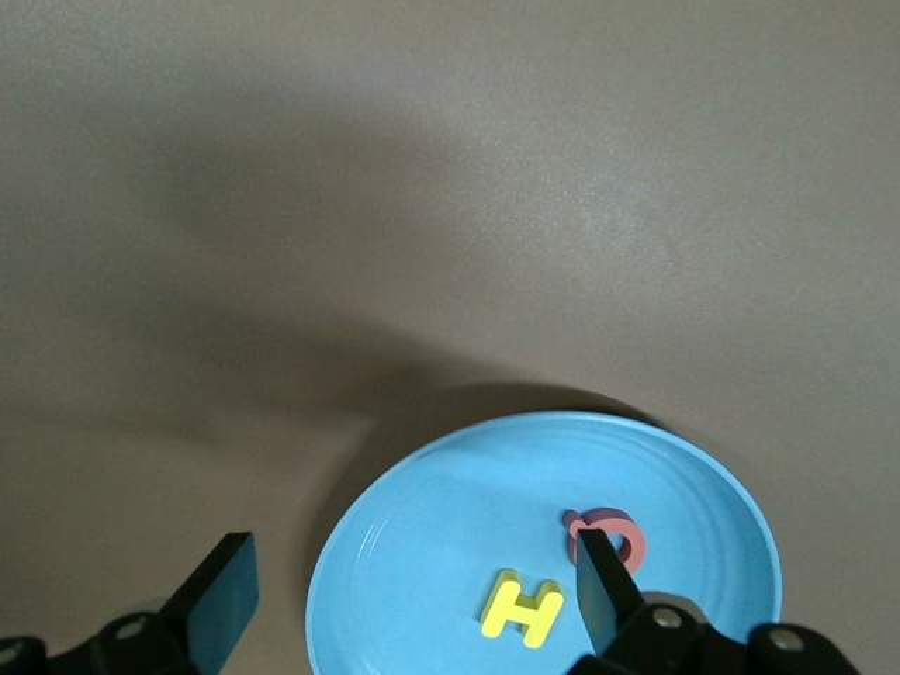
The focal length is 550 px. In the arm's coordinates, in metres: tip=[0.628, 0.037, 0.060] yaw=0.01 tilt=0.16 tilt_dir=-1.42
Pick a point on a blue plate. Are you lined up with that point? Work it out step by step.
Blue plate: pixel (473, 506)
Where the gripper would land: (420, 460)
Error right in the image ≈ 0.021 m
Error up in the image ≈ -0.028 m
Image right, in the arm's axes = (cos(yaw), sin(yaw)) = (cos(0.01), sin(0.01)) = (1.000, 0.010)
Image up, in the arm's axes = (-sin(yaw), cos(yaw)) = (-0.010, 1.000)
Move = error right * image right + error up * image up = 0.021 * (1.000, 0.010) + (-0.028) * (-0.010, 1.000) = (0.021, -0.028) m
Goal = tip + move = (0.628, 0.037) + (0.021, -0.028) = (0.649, 0.009) m
Length of the move = sqrt(0.021^2 + (-0.028)^2) = 0.035 m
Lined up (within 0.02 m)? 0.035 >= 0.02, so no
